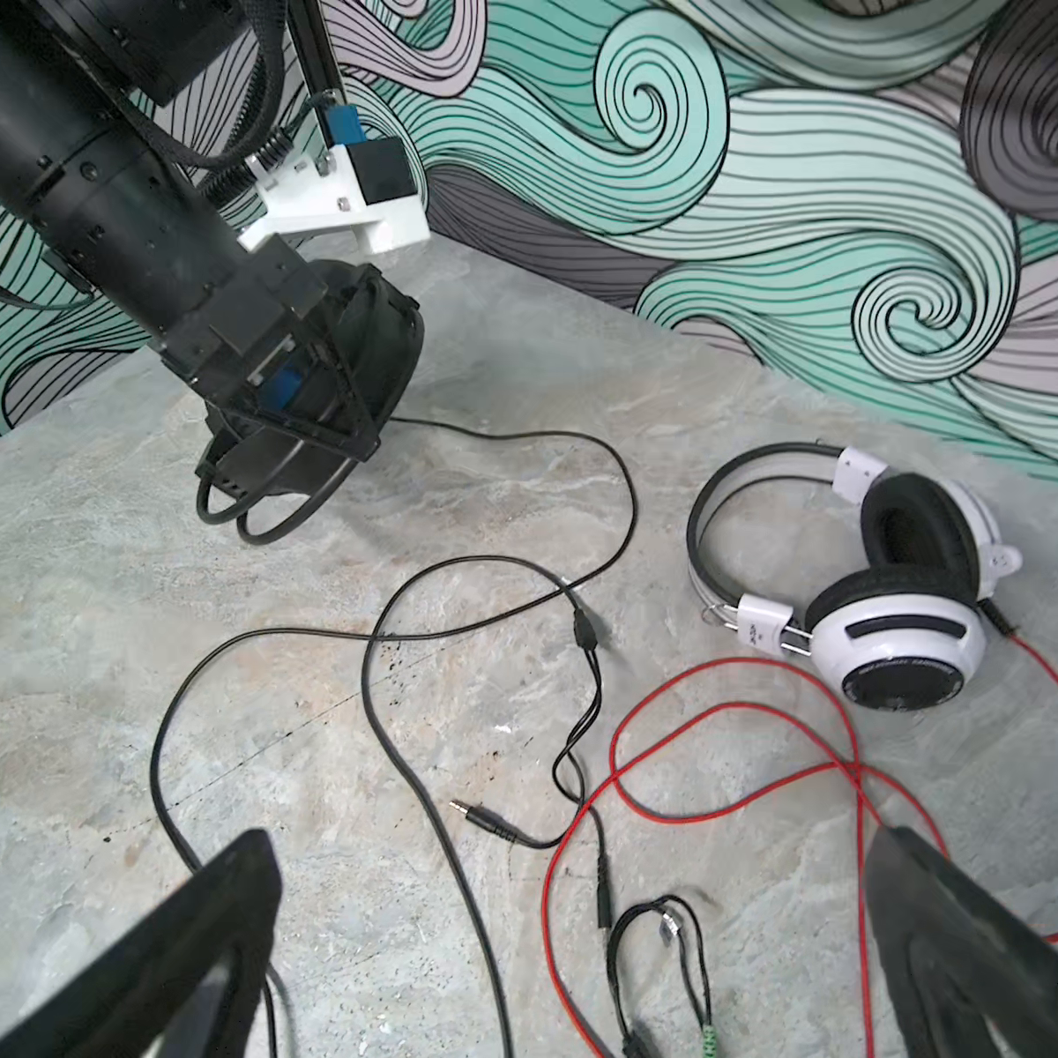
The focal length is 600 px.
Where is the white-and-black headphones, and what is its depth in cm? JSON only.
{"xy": [891, 637], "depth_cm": 34.5}
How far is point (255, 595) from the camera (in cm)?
47.6
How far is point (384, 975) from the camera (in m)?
0.333
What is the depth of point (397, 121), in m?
0.729
